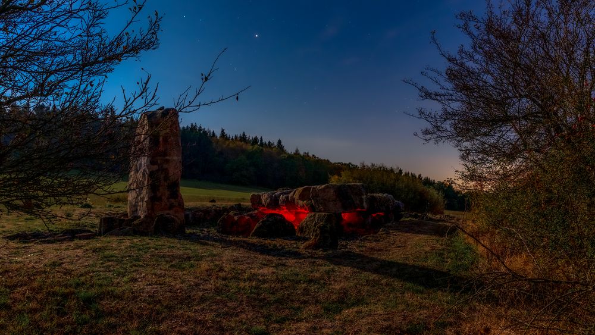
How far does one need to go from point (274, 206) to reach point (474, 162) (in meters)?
7.43

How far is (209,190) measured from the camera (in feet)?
92.4

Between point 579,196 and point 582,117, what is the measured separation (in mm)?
1149

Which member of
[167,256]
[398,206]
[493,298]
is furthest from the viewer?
[398,206]

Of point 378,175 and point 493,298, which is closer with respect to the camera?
point 493,298

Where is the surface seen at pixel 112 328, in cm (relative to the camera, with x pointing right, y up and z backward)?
(-217, -188, -368)

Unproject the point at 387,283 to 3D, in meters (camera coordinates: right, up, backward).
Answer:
(1.60, -2.05, -5.55)

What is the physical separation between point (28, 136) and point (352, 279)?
5.05m

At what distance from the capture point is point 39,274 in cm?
511

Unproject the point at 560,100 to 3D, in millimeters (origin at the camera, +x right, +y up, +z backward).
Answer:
(4261, 1091, -5090)

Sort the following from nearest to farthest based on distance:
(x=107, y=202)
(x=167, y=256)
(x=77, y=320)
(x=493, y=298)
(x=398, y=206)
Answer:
(x=77, y=320), (x=493, y=298), (x=167, y=256), (x=398, y=206), (x=107, y=202)

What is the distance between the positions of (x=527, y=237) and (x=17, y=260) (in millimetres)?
8554

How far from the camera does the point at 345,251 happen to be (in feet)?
25.5

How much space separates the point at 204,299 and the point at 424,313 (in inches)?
121

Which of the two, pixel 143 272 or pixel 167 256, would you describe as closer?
pixel 143 272

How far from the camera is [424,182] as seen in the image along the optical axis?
24281 mm

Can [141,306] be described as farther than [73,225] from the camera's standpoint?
No

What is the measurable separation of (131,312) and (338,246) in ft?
18.4

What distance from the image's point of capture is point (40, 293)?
4.35m

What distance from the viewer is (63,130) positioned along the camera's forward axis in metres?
3.10

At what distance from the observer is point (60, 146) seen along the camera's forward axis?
3094 mm

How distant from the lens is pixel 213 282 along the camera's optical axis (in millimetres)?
5113

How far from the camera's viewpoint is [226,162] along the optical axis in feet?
162
